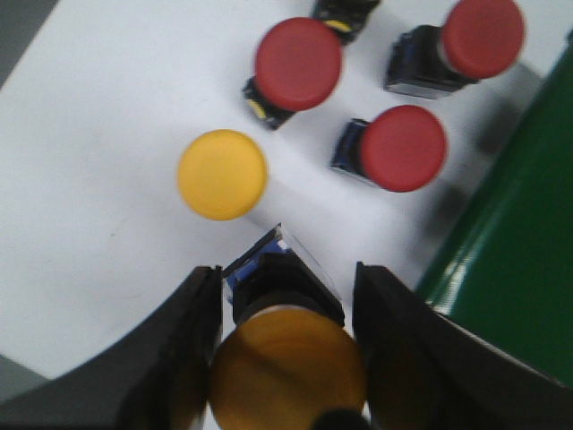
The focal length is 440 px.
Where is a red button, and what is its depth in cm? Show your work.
Position in the image: (299, 54)
Opposite edges: (255, 64), (340, 64)
Size in pixels = 340 - 255 = 85 px
Physical size: about 3.6 cm
Distance from the camera = focal length * physical size / size in pixels = 440 * 3.6 / 85 = 18.6 cm
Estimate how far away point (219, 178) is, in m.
0.18
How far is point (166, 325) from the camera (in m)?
0.09
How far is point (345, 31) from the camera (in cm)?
22.9
